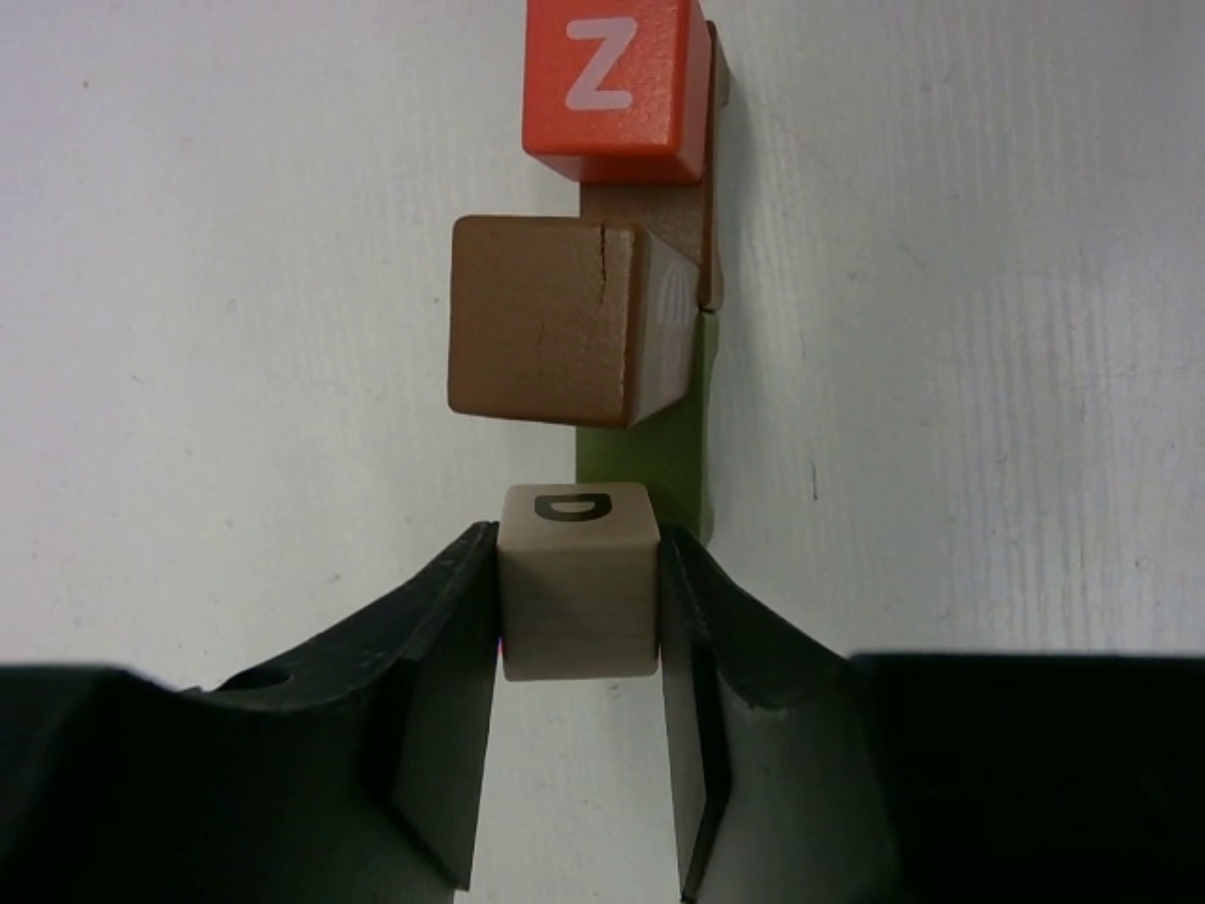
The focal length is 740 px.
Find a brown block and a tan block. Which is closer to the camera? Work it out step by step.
Brown block: at (575, 315), depth ≈ 10.8 cm
Tan block: at (575, 541), depth ≈ 12.8 cm
Comparison: 10.8 < 12.8
Closer to the camera: brown block
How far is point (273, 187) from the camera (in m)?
0.22
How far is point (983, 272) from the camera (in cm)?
18.0
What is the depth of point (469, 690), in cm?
10.8
